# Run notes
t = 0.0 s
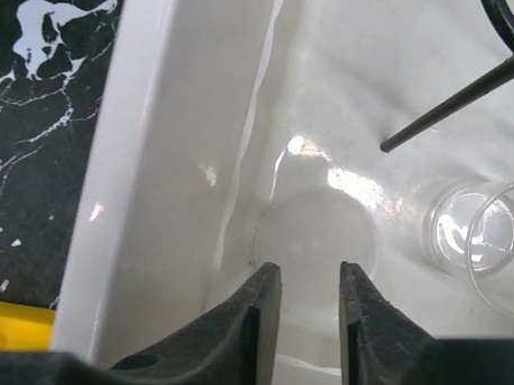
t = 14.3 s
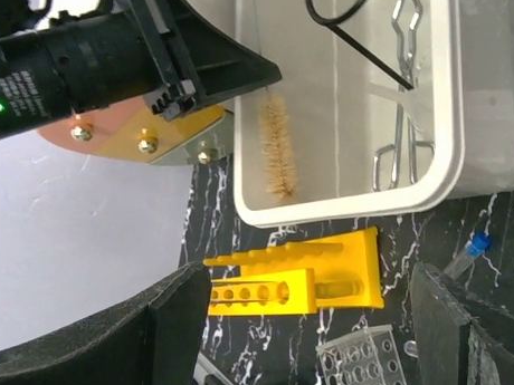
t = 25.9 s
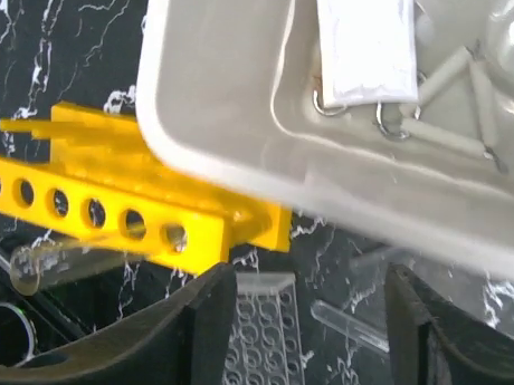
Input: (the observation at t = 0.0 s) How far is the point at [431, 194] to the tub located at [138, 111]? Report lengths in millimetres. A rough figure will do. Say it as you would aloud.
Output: one hundred seventy-nine millimetres
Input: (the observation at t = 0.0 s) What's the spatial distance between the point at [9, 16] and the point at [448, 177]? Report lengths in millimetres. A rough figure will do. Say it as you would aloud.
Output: two hundred thirty-seven millimetres
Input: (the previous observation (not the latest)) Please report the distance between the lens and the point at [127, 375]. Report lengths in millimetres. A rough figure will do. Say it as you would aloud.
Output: ninety-two millimetres
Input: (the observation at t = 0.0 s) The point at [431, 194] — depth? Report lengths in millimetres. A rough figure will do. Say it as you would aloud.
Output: two hundred forty-five millimetres
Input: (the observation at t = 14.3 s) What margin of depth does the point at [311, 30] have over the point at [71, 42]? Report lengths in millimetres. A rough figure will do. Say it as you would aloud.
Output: one hundred forty-one millimetres
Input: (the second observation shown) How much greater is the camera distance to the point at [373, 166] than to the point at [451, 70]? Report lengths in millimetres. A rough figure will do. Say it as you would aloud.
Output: two hundred twenty-four millimetres
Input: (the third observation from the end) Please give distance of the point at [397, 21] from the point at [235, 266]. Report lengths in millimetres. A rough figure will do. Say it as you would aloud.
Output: one hundred fifty-two millimetres
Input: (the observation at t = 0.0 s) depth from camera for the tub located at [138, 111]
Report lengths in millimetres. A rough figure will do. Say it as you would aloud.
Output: one hundred twelve millimetres
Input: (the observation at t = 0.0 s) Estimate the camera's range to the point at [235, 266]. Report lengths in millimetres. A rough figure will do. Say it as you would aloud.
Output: two hundred fifty-six millimetres
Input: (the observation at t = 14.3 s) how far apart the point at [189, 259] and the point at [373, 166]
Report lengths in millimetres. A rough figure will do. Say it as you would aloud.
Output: four hundred twenty-one millimetres
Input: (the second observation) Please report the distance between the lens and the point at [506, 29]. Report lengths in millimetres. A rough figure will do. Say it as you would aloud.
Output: three hundred twelve millimetres
